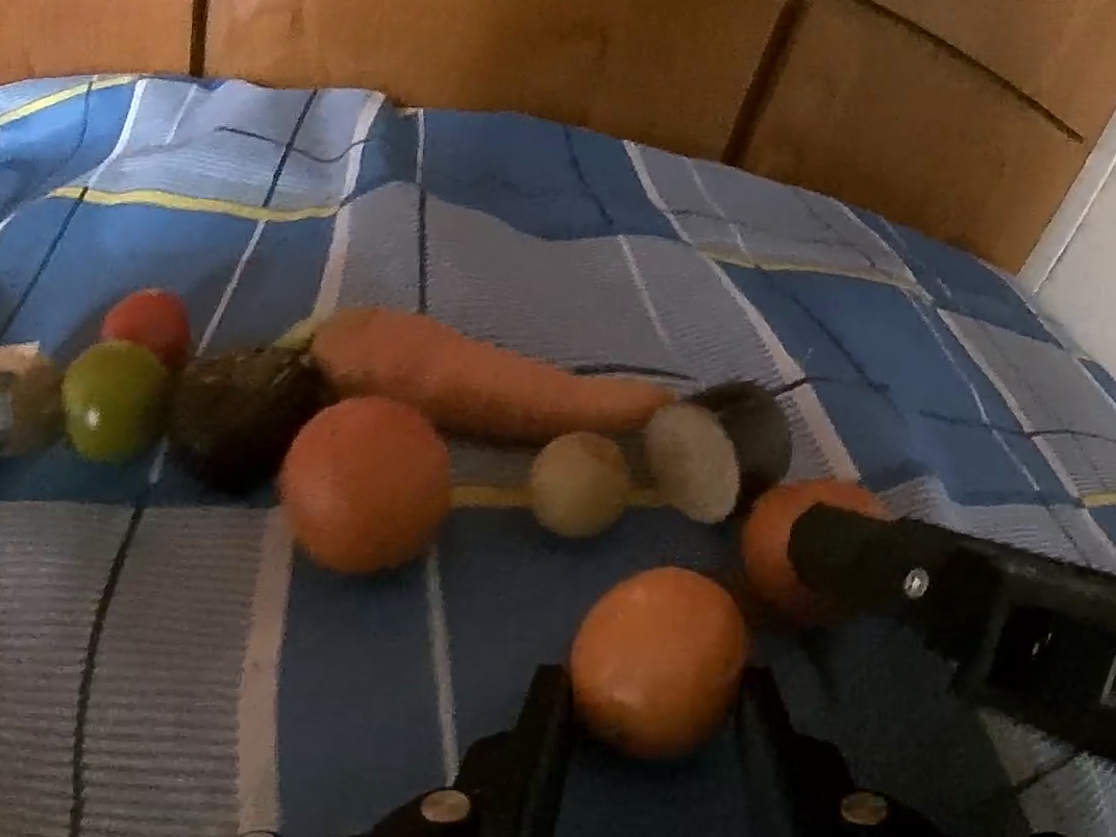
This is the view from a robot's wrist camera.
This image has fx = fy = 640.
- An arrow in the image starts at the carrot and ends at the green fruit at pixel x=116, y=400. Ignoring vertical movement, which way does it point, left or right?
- left
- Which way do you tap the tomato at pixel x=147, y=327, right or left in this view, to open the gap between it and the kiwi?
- left
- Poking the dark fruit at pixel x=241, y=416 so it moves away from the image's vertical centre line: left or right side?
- right
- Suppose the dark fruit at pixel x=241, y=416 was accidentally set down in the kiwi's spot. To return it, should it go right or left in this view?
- left
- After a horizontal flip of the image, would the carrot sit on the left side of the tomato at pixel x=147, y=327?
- yes
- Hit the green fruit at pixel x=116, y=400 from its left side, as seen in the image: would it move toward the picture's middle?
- yes
